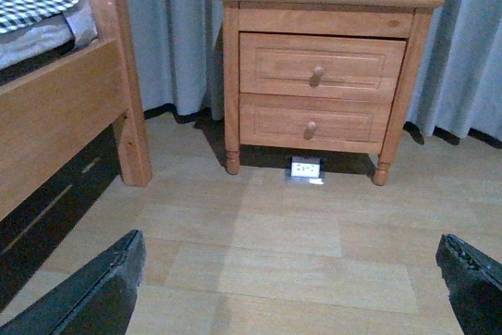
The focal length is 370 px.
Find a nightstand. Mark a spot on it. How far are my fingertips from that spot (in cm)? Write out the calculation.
Where the fingertips would meet: at (289, 247), depth ≈ 10.2 cm
Nightstand: at (324, 56), depth ≈ 83.9 cm
Ahead = object depth - fingertip depth = 83.9 - 10.2 = 73.7 cm
Right of the fingertips ≈ 14.4 cm
Down from the fingertips ≈ -27.7 cm
Total distance = √(ahead² + right² + down²) = √(73.7² + 14.4² + (-27.7)²) = 80.0 cm
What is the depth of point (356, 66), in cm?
83.9
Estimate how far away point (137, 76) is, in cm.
85.7
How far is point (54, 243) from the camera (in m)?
0.81
